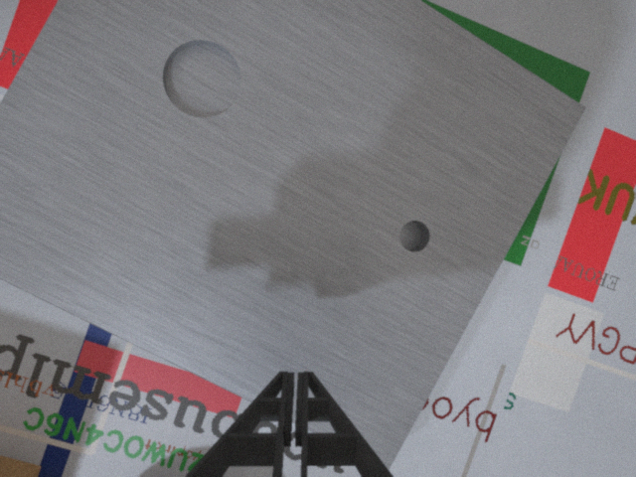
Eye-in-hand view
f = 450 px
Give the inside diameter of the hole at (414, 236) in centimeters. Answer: roughly 1.3 cm
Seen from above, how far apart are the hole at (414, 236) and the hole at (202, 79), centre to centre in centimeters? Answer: roughly 10.5 cm
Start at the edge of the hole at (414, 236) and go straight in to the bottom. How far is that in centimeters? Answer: roughly 1.1 cm
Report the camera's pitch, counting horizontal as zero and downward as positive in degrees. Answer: roughly 83°
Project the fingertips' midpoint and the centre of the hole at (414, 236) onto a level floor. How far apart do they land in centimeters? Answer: roughly 6.9 cm
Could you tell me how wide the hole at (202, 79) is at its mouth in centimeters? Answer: roughly 3.0 cm
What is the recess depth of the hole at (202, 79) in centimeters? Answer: roughly 0.5 cm
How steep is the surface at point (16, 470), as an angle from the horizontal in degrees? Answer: roughly 90°
